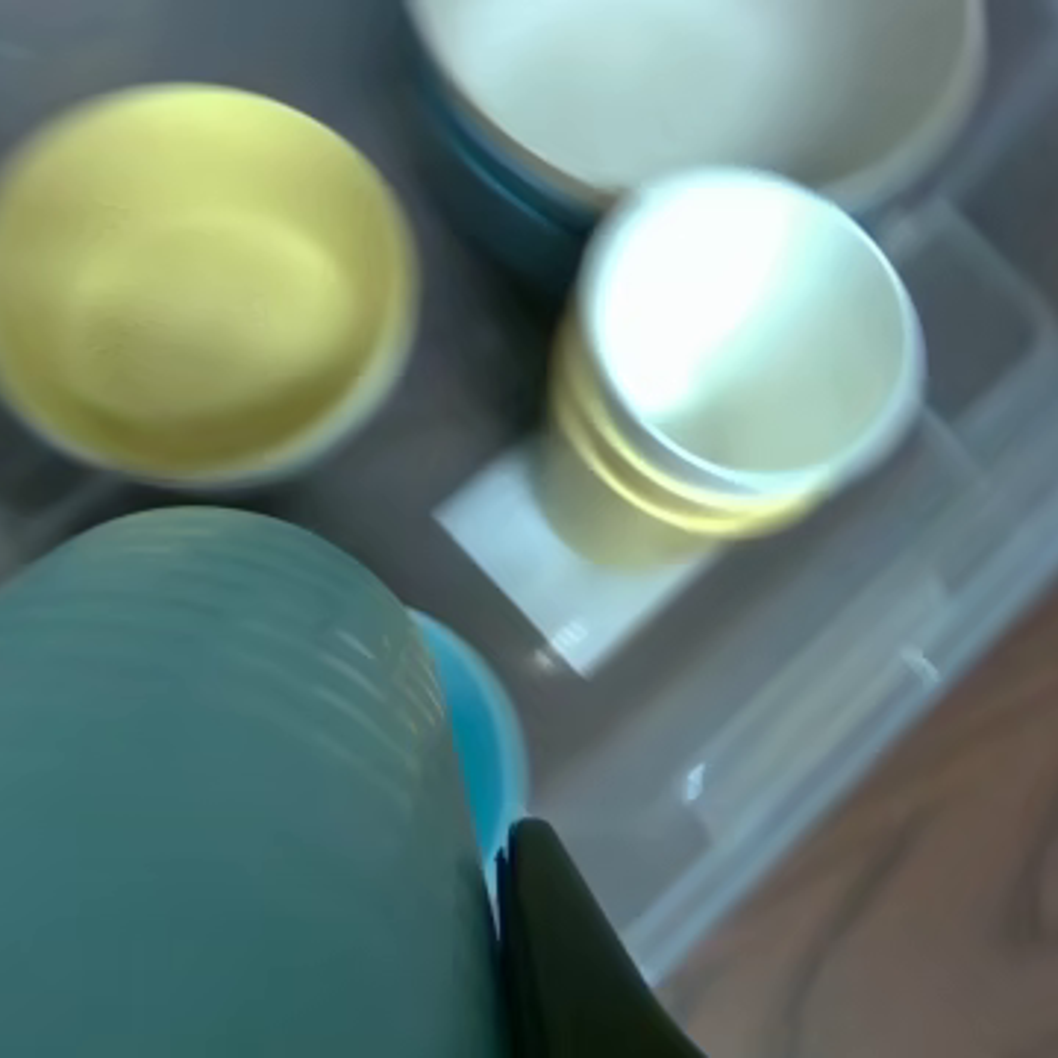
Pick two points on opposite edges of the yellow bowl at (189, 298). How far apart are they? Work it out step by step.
Real size ≈ 12.1 cm
Edge pixels: (188, 86), (188, 483)
Apparent size = 483 - 86 = 397 px
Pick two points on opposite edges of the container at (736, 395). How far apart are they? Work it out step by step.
Real size ≈ 8.4 cm
Edge pixels: (721, 538), (762, 173)
Apparent size = sqrt((762 - 721)^2 + (538 - 173)^2) = 367 px
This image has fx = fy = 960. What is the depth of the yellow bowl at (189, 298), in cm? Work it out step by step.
Distance from the camera = focal length * real size / apparent size = 960 * 12.1 / 397 = 29.3 cm
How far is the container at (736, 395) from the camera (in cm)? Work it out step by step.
Distance from the camera = focal length * real size / apparent size = 960 * 8.4 / 367 = 22.0 cm
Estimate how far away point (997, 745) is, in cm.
32.1
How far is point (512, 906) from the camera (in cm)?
7.4
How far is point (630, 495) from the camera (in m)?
0.23
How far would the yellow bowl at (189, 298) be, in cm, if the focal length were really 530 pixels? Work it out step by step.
Distance from the camera = focal length * real size / apparent size = 530 * 12.1 / 397 = 16.2 cm
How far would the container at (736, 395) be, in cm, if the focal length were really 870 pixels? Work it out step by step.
Distance from the camera = focal length * real size / apparent size = 870 * 8.4 / 367 = 19.9 cm
